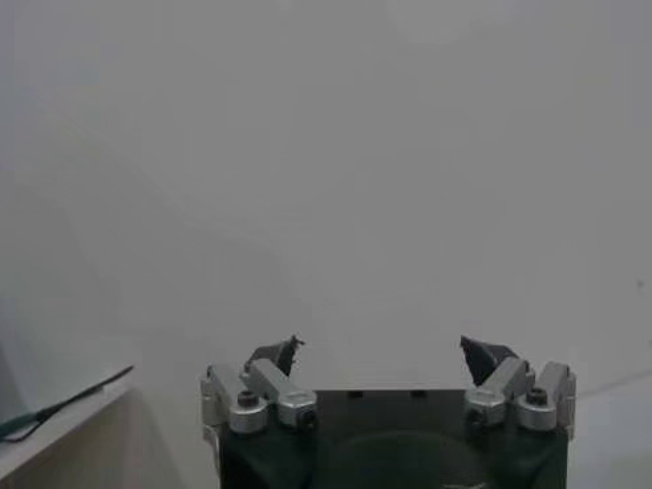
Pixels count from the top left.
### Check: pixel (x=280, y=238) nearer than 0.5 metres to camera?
no

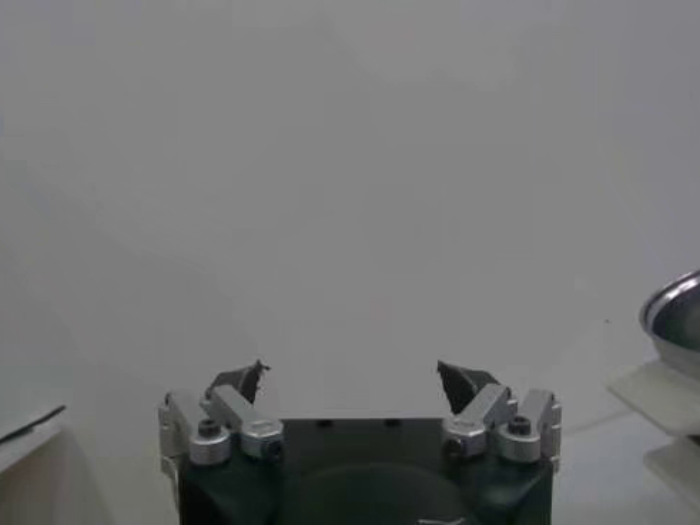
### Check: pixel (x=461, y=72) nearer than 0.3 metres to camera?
no

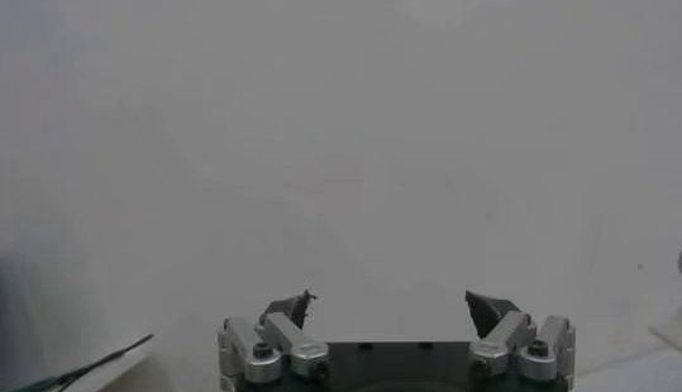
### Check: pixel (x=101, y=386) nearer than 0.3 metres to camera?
no

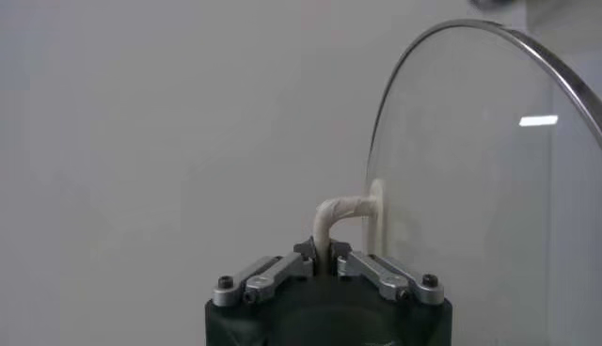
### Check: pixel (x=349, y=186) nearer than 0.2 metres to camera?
no

